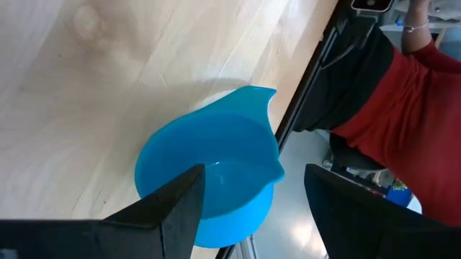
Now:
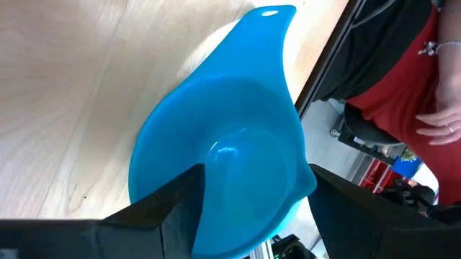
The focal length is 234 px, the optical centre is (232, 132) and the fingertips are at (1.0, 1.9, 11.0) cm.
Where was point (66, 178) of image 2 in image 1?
[93, 186]
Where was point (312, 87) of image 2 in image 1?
[290, 117]
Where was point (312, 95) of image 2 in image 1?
[292, 123]
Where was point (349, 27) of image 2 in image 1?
[318, 69]
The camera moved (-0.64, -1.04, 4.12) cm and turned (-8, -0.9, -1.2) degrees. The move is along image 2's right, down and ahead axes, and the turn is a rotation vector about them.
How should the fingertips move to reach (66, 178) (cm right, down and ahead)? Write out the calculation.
Same point in image 1: (93, 186)
Lens distortion: small
With the camera's turn undone = (93, 186) rotated by (8, 0.9, 1.2) degrees = (100, 149)
Shift in x = 100 − 66 = 34 px
Pixels from centre = 100 − 232 = -132 px
Depth = (focal length × move right − pixels from centre × move ahead) ÷ shift = (234 × (-0.64) − (-132) × 4.12) ÷ 34 = (-149.76 − (-543.84)) ÷ 34 = 394.08 ÷ 34 = 11.6 cm
Right of the camera = (x − centre x) × depth ÷ focal length = (66 − 232) × 11.6 ÷ 234 = -8.2 cm
Down from the camera = (y − centre y) × depth ÷ focal length = (178 − 132) × 11.6 ÷ 234 = 2.3 cm
Offset = (right, down, depth) − fingertips = (-8.2, 2.3, 11.6) − (1.0, 1.9, 11.0) = (-9.2, 0.4, 0.6) cm
Is that point where the fingertips would close? no
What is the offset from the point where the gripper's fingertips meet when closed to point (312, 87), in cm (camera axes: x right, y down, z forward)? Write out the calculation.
Same point in image 1: (290, 117)
Lens distortion: small
With the camera's turn undone = (290, 117) rotated by (8, 0.9, 1.2) degrees = (296, 85)
Shift in x = 296 − 312 = -16 px
Pixels from centre = 296 − 232 = 64 px
Depth = (focal length × move right − pixels from centre × move ahead) ÷ shift = (234 × (-0.64) − 64 × 4.12) ÷ (-16) = (-149.76 − 263.68) ÷ (-16) = -413.44 ÷ (-16) = 25.8 cm
Right of the camera = (x − centre x) × depth ÷ focal length = (312 − 232) × 25.8 ÷ 234 = 8.8 cm
Down from the camera = (y − centre y) × depth ÷ focal length = (87 − 132) × 25.8 ÷ 234 = -5.0 cm
Offset = (right, down, depth) − fingertips = (8.8, -5.0, 25.8) − (1.0, 1.9, 11.0) = (7.8, -6.9, 14.8) cm
Is that point where the fingertips would close? no
